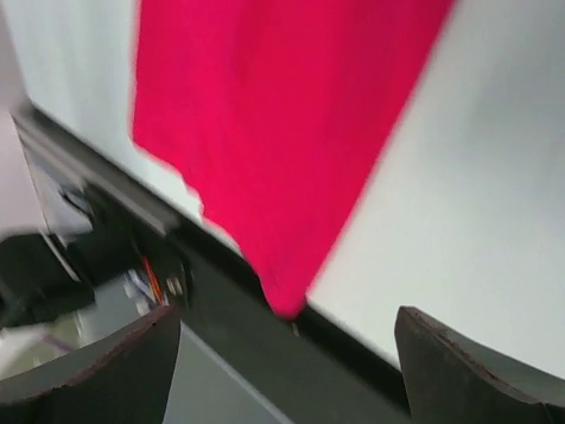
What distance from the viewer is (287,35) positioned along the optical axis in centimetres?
25.9

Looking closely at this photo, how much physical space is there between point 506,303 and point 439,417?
162 millimetres

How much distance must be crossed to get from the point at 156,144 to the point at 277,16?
0.20 m

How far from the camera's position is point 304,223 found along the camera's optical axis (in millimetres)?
324

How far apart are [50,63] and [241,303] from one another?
1.157ft

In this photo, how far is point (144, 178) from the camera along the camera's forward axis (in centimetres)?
48.6

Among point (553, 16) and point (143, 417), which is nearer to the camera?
point (143, 417)

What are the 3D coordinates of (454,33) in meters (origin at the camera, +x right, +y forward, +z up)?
(0.075, 0.204, 0.078)

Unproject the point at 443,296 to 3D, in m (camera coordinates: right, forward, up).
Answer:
(0.094, 0.269, -0.050)

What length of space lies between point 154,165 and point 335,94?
255 millimetres

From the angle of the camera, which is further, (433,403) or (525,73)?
(525,73)

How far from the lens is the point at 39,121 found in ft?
2.04

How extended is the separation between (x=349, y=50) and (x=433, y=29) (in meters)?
0.04

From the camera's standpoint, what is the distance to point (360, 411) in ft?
1.23

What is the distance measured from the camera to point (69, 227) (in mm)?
694

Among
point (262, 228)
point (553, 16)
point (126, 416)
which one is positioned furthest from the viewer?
point (262, 228)

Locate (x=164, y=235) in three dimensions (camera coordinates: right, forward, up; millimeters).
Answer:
(-122, 467, -24)

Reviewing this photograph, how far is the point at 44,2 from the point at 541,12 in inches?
18.45

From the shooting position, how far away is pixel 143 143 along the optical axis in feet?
1.42

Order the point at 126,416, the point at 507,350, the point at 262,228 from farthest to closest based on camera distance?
the point at 262,228
the point at 507,350
the point at 126,416

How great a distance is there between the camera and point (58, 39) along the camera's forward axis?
487 mm

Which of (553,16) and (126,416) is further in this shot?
(553,16)

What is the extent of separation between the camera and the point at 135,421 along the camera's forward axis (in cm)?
10.0
